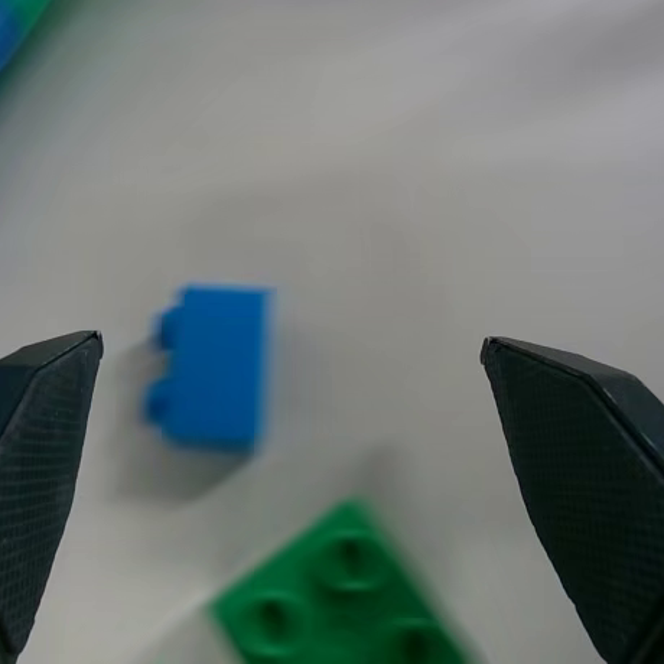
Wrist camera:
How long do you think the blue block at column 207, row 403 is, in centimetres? 3.4 centimetres
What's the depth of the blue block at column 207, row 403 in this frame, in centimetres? 11.0 centimetres
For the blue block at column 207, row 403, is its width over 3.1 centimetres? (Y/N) N
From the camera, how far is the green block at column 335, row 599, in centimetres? 8.9 centimetres
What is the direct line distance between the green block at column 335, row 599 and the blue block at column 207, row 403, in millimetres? 41 millimetres
